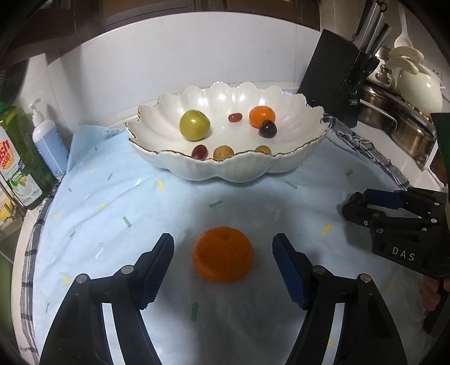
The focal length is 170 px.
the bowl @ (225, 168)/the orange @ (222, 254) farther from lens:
bowl
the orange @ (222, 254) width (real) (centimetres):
4.6
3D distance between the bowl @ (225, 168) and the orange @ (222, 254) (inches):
2.7
